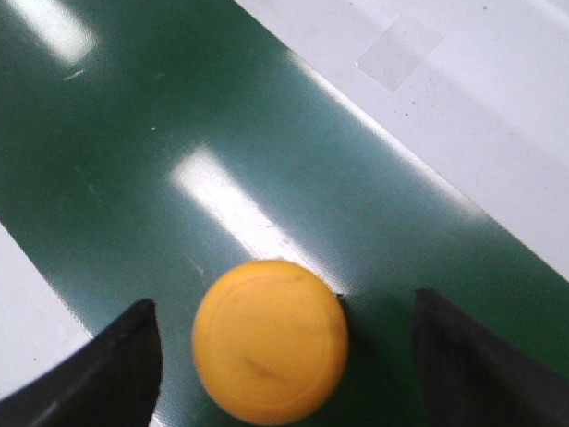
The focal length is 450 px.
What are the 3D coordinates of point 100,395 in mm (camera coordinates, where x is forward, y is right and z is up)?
(82, -33, -32)

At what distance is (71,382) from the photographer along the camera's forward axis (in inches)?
3.04

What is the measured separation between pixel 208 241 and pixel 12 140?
10.7 cm

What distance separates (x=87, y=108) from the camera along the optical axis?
0.212 m

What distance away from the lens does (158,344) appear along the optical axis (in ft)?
0.369

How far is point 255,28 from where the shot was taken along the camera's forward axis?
0.212m

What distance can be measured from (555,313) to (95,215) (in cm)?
18.8

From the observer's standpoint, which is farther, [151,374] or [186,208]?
[186,208]

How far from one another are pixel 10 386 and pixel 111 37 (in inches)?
7.87

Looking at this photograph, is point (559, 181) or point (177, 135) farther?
point (559, 181)

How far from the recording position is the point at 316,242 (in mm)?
186

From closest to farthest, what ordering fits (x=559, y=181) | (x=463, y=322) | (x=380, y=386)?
(x=463, y=322), (x=380, y=386), (x=559, y=181)

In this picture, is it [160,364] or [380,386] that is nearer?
[160,364]

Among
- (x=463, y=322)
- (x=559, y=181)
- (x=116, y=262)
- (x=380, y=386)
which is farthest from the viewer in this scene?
(x=559, y=181)

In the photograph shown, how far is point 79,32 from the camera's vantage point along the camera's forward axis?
0.729 feet

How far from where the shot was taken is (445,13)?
283mm

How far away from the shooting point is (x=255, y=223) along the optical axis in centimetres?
19.1

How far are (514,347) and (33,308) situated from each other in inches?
10.41

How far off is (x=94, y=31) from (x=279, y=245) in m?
0.140

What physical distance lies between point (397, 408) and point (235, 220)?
95mm

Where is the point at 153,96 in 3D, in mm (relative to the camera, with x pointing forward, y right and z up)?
(210, -60, 54)

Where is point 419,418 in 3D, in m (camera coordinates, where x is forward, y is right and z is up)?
(0.168, 0.049, -0.074)

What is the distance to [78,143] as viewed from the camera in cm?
20.8
